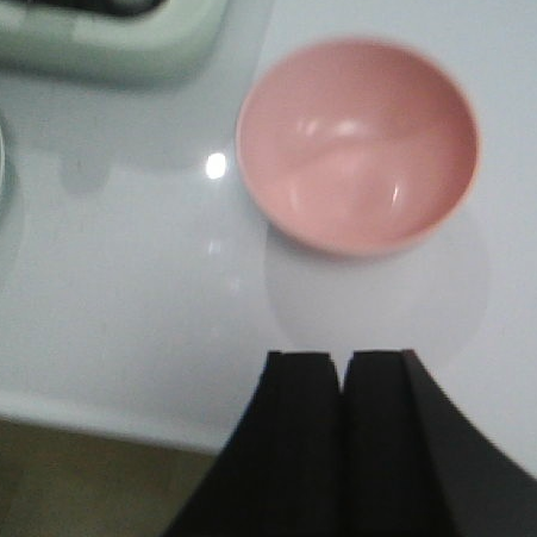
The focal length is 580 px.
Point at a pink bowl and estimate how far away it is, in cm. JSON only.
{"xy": [356, 135], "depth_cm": 37.3}
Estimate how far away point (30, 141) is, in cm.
38.2
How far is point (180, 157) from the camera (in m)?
0.383
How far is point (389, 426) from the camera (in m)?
0.089
